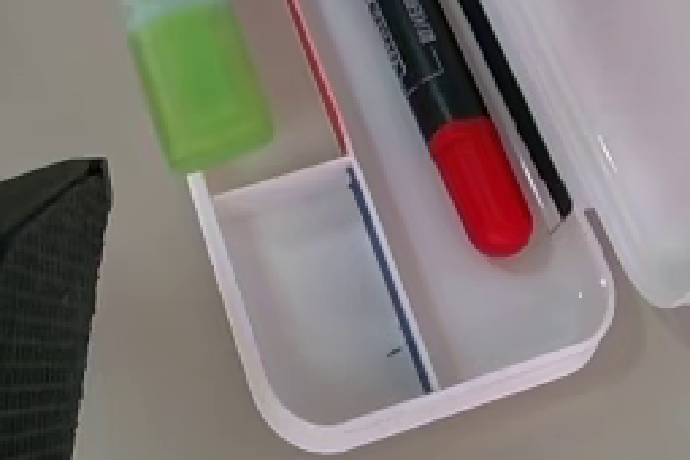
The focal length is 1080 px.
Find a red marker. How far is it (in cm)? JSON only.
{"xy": [426, 52], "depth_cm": 27.4}
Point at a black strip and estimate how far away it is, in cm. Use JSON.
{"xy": [496, 63], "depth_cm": 28.2}
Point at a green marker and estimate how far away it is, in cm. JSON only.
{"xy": [190, 50], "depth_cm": 24.1}
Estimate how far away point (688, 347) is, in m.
0.260
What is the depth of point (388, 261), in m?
0.254
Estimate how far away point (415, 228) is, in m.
0.265
